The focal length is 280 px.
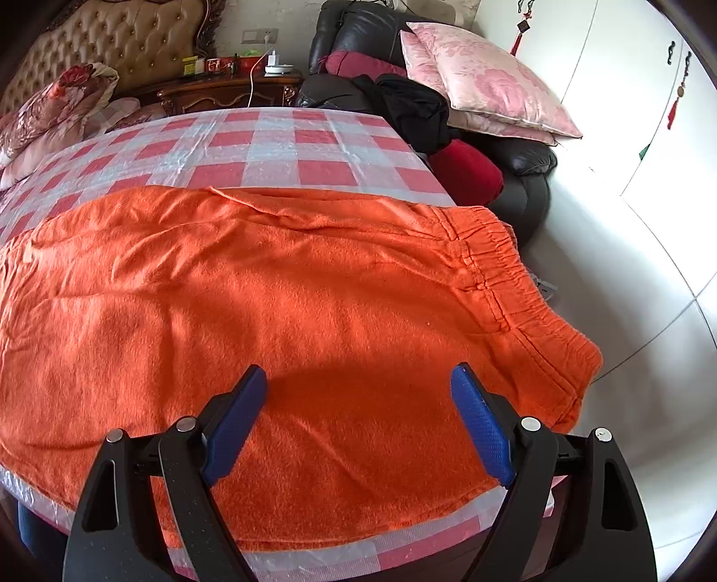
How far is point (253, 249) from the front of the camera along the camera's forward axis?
0.481ft

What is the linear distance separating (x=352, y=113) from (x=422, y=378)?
0.498 m

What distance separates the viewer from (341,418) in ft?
0.358

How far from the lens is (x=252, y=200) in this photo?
17.1cm

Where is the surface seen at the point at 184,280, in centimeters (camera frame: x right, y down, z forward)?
(-9.8, -0.9, 13.1)

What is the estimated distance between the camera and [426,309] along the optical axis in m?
0.146

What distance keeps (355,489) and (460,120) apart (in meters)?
0.896

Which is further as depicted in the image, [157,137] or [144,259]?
[157,137]

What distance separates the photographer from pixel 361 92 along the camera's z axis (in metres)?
0.619

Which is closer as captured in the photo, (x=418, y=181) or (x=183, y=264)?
(x=183, y=264)

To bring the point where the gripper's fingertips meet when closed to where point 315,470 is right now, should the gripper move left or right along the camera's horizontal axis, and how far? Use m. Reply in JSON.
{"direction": "left", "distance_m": 0.020}

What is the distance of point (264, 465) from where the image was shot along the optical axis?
0.093 meters

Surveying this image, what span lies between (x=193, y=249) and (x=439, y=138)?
25.70 inches

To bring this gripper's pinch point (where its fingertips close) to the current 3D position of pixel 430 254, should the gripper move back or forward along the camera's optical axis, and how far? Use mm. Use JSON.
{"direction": "forward", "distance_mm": 37}

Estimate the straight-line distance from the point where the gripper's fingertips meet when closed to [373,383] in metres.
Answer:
0.010

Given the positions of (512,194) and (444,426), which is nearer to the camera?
(444,426)

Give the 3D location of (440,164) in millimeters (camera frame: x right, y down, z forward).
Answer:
(196, -332, 612)

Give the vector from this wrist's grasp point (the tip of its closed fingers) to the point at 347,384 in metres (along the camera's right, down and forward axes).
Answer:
(-0.007, 0.002, -0.011)

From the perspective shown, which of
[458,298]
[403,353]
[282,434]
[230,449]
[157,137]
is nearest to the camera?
[230,449]

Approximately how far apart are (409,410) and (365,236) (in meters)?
0.102

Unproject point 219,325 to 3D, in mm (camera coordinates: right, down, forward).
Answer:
(-69, 14, 122)

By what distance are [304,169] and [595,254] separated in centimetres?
93.9

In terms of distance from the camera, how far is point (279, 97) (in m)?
0.829

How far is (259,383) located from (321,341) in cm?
3.6

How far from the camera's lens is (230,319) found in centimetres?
12.5

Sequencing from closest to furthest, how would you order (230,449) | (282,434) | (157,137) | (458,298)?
1. (230,449)
2. (282,434)
3. (458,298)
4. (157,137)

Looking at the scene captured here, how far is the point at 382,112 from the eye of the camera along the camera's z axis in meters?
0.631
